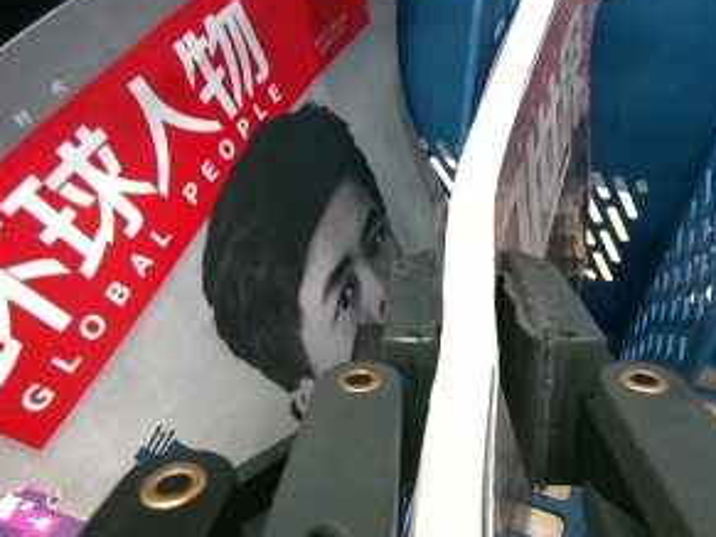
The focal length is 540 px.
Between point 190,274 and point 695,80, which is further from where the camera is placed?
point 695,80

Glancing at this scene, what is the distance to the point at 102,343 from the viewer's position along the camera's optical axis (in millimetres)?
143

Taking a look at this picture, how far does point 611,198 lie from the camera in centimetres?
25.8

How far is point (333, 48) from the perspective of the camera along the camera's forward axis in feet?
0.669

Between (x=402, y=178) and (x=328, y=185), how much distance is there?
6.0cm

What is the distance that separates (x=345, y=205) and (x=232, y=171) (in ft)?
0.205

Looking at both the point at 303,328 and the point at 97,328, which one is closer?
the point at 97,328

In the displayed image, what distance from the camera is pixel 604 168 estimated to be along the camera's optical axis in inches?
9.68

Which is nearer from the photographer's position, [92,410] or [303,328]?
[92,410]

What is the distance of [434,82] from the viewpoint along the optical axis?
0.251 metres

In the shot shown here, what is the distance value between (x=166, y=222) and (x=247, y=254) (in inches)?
1.27

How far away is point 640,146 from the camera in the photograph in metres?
0.227

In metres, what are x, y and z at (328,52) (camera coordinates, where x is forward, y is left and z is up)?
(0.203, 0.011, 0.081)

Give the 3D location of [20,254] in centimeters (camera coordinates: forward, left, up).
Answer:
(12.8, 7.4, 0.3)

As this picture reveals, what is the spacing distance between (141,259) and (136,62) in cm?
5.1

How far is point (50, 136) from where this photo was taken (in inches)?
5.14

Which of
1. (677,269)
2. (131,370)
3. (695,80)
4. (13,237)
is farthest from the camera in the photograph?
(677,269)

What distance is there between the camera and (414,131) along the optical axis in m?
0.272

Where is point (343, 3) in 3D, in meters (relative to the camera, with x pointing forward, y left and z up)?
(0.200, 0.005, 0.099)

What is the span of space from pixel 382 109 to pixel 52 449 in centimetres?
17.8

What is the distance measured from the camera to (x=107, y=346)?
5.69 inches

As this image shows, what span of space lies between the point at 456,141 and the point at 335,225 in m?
0.095

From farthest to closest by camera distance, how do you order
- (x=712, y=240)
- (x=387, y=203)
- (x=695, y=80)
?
(x=387, y=203), (x=695, y=80), (x=712, y=240)
